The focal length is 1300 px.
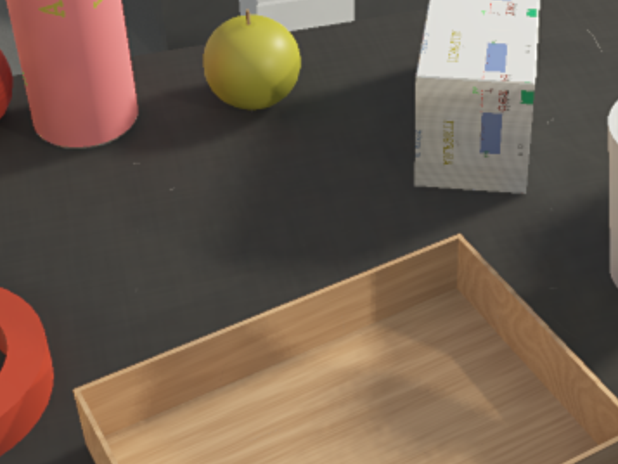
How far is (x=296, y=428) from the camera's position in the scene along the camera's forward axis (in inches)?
25.02

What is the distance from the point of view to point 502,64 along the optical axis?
725 millimetres

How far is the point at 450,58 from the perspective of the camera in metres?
0.732

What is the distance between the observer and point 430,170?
763mm

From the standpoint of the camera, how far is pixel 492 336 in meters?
0.675

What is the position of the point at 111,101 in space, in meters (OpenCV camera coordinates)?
(-0.121, -0.080, 0.797)

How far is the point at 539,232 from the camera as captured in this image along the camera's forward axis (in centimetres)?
73.8

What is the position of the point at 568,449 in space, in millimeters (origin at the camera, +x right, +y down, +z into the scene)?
(124, 103, 618)

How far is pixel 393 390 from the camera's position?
25.62 inches

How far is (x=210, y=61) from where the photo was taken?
0.811 m

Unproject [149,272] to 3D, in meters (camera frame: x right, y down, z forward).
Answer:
(-0.089, 0.022, 0.728)

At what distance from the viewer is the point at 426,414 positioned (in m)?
0.638
